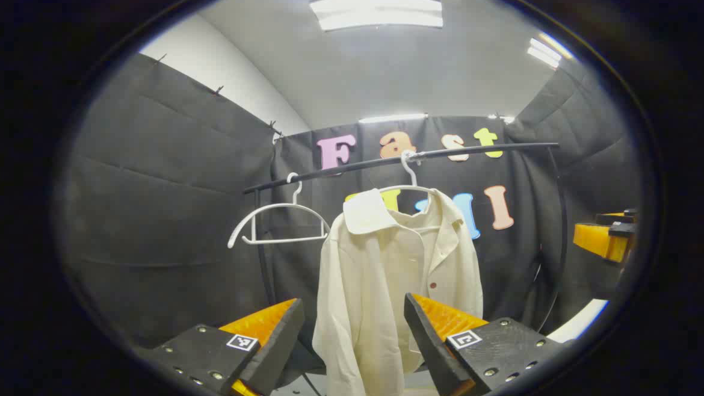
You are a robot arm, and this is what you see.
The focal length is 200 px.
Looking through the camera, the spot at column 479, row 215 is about 877 mm away.
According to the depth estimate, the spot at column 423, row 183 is 1061 mm from the camera.
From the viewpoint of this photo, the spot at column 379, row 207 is 321 mm away.
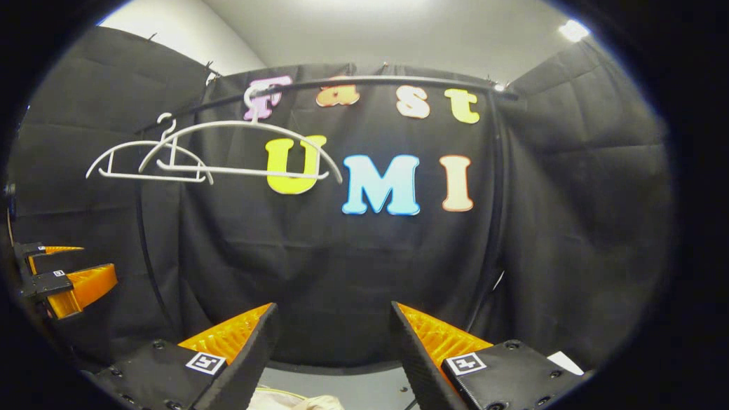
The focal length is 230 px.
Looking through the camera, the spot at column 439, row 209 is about 938 mm away.
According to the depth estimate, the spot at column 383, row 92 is 1026 mm from the camera.
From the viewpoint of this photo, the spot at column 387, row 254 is 917 mm away.
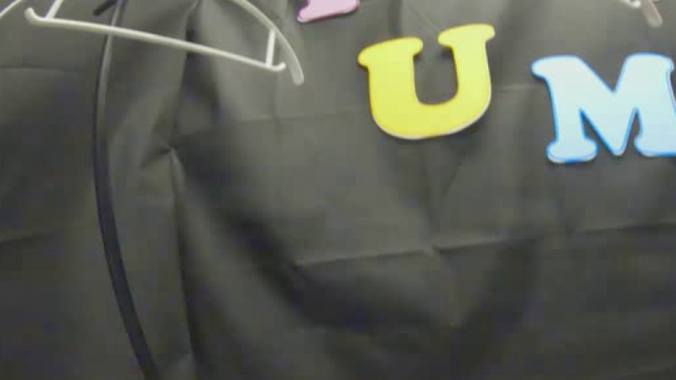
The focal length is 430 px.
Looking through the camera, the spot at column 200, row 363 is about 950 mm away.
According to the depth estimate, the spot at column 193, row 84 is 1109 mm from the camera.
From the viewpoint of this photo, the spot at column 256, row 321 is 904 mm away.
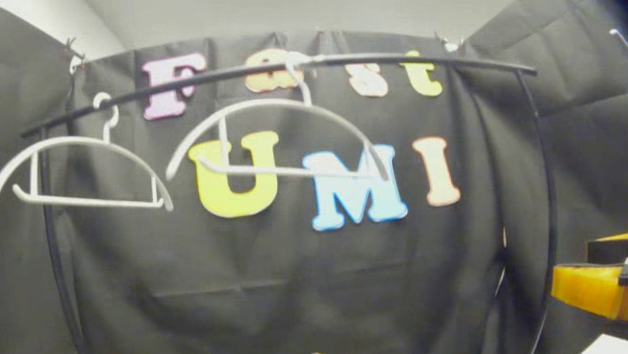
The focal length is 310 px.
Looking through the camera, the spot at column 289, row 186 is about 1007 mm away.
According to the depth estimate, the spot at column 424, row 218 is 1010 mm from the camera.
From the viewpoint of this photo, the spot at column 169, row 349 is 790 mm away.
